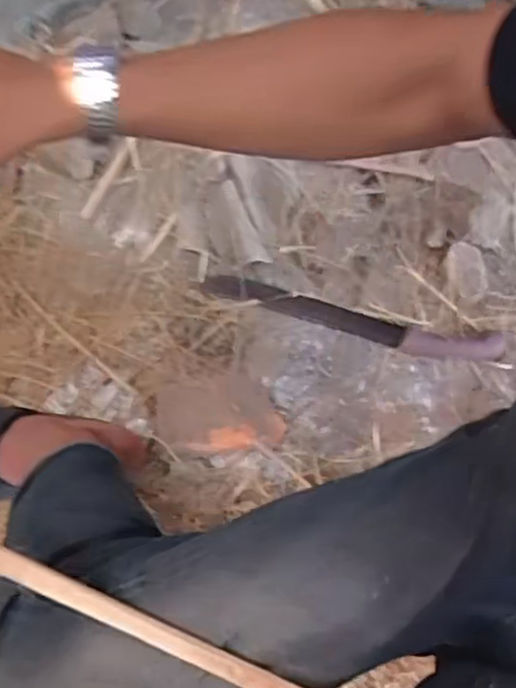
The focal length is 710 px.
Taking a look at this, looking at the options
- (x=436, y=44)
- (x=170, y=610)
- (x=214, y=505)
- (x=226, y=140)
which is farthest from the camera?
(x=214, y=505)

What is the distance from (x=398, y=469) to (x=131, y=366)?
54.7 centimetres

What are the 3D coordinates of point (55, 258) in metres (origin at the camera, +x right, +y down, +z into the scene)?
(-0.277, -0.112, 1.005)

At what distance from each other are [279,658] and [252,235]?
2.314 feet

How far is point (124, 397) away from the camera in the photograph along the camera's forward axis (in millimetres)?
922

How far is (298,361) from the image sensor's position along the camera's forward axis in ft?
3.062

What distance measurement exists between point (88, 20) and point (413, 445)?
0.800 m

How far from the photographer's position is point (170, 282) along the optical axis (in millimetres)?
997

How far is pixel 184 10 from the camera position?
1192mm

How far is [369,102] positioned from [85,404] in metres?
0.592

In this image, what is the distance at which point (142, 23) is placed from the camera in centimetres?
117.9

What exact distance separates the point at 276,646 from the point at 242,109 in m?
0.326

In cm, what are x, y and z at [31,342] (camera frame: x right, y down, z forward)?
(-30.0, 0.2, 95.9)

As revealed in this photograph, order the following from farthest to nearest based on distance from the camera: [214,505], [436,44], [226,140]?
[214,505] > [226,140] > [436,44]

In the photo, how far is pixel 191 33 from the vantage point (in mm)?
1194

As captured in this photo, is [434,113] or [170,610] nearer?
[170,610]

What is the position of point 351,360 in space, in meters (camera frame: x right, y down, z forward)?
(0.122, 0.026, 0.929)

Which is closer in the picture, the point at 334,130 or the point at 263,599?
the point at 263,599

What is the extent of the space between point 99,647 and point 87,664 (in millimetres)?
10

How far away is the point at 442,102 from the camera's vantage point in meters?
0.446

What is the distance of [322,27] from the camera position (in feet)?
1.483

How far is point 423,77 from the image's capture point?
44.0cm

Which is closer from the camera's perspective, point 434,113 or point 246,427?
point 434,113
